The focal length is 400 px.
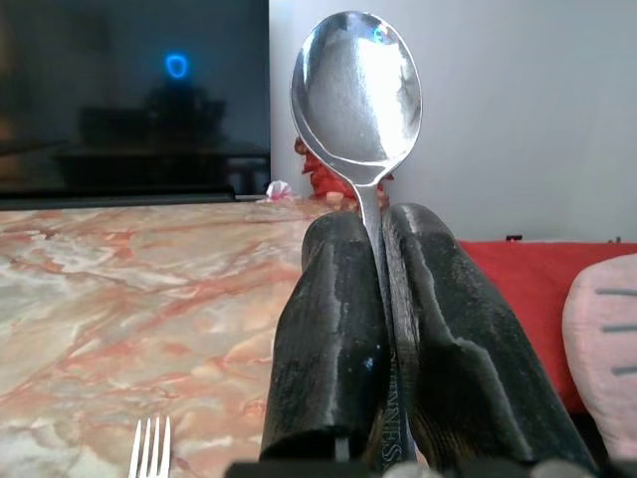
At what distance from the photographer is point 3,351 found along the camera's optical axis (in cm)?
36.0

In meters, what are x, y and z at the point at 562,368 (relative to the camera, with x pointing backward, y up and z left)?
(-0.604, -0.204, -0.374)

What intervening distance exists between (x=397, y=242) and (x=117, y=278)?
50.6cm

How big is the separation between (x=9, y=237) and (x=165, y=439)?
21.91 inches

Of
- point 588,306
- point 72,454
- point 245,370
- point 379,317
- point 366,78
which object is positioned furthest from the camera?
point 588,306

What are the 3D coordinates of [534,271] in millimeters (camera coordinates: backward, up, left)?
(-777, -71, -425)

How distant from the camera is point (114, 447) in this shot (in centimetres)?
26.6

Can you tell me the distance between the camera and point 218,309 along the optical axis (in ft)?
1.439

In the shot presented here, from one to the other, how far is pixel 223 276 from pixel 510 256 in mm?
597

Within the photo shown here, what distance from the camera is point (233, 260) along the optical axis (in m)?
0.565

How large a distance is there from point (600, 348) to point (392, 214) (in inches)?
24.28

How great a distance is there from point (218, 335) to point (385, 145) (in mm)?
327

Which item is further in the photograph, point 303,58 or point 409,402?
point 303,58

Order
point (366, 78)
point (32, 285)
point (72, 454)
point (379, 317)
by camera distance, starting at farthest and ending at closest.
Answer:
point (32, 285) → point (72, 454) → point (366, 78) → point (379, 317)

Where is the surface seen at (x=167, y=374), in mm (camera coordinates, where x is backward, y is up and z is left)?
(-335, -118, 127)

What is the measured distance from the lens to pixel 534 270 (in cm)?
78.0

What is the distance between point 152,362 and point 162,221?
44.1 centimetres

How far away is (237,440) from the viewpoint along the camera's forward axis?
0.897ft

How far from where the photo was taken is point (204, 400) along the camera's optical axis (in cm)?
30.8

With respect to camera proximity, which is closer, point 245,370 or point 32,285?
point 245,370

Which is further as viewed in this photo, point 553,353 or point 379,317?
point 553,353

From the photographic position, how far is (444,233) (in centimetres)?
7.9

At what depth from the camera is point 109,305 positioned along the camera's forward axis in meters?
0.440
